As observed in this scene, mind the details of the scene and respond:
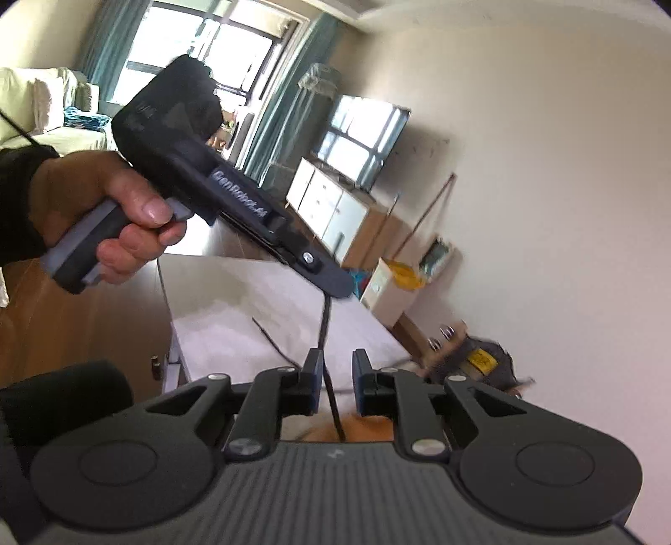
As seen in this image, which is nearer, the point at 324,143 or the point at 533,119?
the point at 533,119

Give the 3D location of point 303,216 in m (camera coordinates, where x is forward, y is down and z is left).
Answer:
(2.734, -0.630, 0.311)

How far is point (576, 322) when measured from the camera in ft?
3.83

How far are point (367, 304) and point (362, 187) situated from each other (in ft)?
3.32

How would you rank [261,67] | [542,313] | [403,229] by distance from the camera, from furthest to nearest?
[261,67]
[403,229]
[542,313]

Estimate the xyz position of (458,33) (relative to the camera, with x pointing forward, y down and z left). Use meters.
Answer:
(1.790, -2.089, -0.994)

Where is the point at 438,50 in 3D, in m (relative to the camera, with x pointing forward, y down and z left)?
(1.976, -1.994, -0.844)

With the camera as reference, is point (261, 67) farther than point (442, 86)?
Yes

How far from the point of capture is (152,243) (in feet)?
0.52

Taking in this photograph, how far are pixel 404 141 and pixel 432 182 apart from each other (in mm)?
514

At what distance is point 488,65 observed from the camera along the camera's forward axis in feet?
5.25

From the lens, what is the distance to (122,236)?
0.15 meters

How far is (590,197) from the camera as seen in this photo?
1.13m

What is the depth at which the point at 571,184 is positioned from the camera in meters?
1.22

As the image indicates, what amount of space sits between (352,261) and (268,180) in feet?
5.56

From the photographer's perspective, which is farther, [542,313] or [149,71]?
[149,71]

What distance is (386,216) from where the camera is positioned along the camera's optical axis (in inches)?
83.70

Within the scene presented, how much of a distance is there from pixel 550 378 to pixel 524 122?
4.772ft

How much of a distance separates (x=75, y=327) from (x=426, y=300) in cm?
192.7

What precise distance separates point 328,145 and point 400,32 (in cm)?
149.6

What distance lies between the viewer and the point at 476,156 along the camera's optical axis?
172.3cm

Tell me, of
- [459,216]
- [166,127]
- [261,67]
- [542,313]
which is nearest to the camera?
[166,127]

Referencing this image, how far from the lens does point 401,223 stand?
7.192 feet
